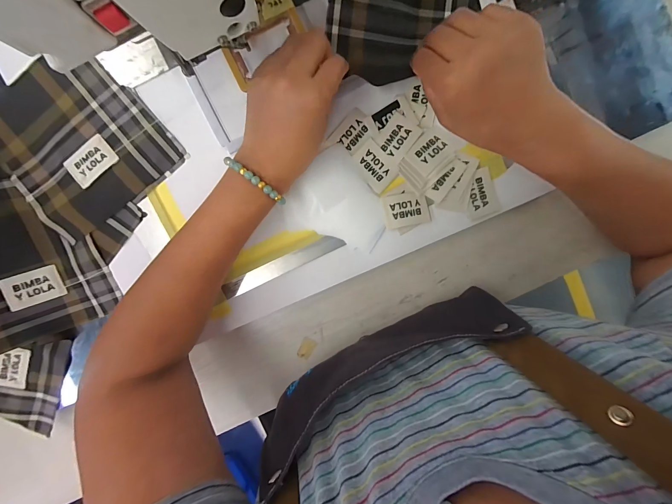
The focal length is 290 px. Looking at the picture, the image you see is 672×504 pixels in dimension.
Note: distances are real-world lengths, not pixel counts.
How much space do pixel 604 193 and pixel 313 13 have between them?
1.068ft

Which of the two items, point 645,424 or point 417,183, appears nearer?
point 645,424

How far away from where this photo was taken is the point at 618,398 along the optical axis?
0.18m

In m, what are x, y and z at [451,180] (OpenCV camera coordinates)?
(0.120, -0.075, 0.306)

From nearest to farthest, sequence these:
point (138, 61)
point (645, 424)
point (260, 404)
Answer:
point (645, 424), point (138, 61), point (260, 404)

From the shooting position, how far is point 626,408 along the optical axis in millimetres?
172

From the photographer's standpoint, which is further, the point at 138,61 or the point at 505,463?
the point at 138,61

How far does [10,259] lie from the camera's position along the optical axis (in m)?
0.32

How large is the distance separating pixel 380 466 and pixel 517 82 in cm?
29.1

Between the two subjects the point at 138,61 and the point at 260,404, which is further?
the point at 260,404

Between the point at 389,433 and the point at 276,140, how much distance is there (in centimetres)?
24.7

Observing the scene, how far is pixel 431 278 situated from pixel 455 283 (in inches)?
1.15

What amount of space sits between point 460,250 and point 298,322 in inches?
8.17

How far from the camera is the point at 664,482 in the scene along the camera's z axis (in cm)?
15.0

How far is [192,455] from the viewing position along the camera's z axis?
22.8 centimetres

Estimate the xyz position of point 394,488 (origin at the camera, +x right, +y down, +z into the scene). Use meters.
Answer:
(0.038, 0.152, 0.189)

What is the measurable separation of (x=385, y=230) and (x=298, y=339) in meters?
0.16

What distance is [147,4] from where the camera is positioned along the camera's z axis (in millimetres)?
174

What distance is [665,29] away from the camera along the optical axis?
0.990ft

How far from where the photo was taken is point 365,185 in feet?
1.02

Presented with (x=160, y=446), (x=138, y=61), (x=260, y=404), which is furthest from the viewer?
(x=260, y=404)

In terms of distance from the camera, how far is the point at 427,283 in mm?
347

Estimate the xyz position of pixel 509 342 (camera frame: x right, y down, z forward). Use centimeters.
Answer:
(13.7, 7.1, 23.2)
